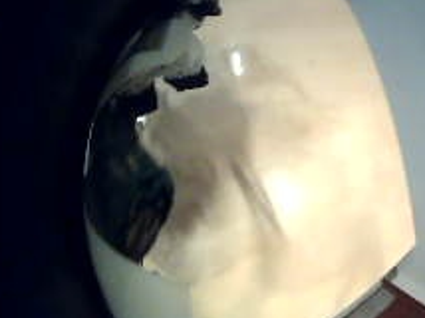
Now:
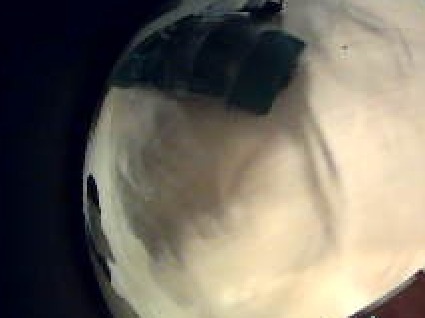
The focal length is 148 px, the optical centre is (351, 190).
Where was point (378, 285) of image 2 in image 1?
[362, 282]
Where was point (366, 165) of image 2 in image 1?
[352, 217]
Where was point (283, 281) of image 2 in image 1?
[312, 279]
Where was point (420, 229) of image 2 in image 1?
[381, 245]
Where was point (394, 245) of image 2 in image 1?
[368, 255]
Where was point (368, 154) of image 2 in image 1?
[353, 212]
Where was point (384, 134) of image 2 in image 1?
[359, 202]
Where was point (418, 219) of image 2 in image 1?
[379, 240]
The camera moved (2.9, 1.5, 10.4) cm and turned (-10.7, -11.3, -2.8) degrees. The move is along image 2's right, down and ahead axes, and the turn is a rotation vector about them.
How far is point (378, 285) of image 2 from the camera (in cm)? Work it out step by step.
In image 1: (362, 282)
Lens distortion: too large to triangulate
Estimated depth ~ 13.0 cm
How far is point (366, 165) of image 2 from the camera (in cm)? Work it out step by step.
In image 1: (352, 217)
Lens distortion: small
With the camera's turn undone = (352, 217) rotated by (10.7, 11.3, 2.8) degrees = (381, 190)
Parallax in y = 190 - 165 = 25 px
Pixels from centre = 190 - 190 = 0 px
Depth = (focal length * move down - pixels from centre * move ahead) / parallax = (148 * 1.5 - 0 * 10.4) / 25 = (222 - 0) / 25 = 222 / 25 = 8.9 cm
